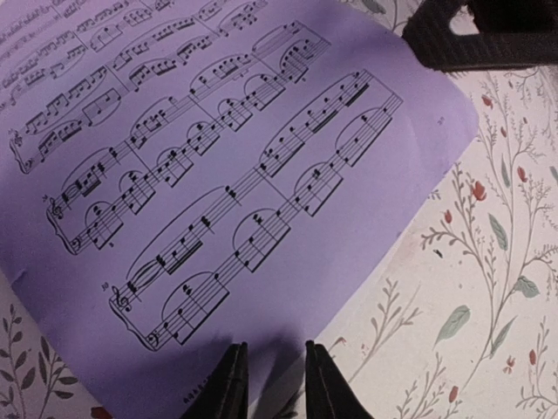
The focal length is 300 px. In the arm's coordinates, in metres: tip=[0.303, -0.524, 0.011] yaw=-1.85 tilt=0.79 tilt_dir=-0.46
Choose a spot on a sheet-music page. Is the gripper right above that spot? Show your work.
Sheet-music page: pixel (215, 163)
Where the gripper would land: (274, 354)
Offset right in the picture ≈ -0.025 m
Offset up in the picture ≈ 0.071 m
Picture right, in the arm's axes = (cos(yaw), sin(yaw)) = (cos(-1.85), sin(-1.85)) = (-0.276, -0.961)
Picture up, in the arm's axes = (-sin(yaw), cos(yaw)) = (0.961, -0.276)
Move = offset right × picture right + offset up × picture up = -0.025 × (-0.276, -0.961) + 0.071 × (0.961, -0.276) = (0.075, 0.004) m
Goal = tip + move = (0.303, -0.524) + (0.075, 0.004) = (0.378, -0.520) m
Distance to move = √(0.075² + 0.004²) = 0.075 m
Lined up (within 0.02 m)? 0.075 ≥ 0.02, so no
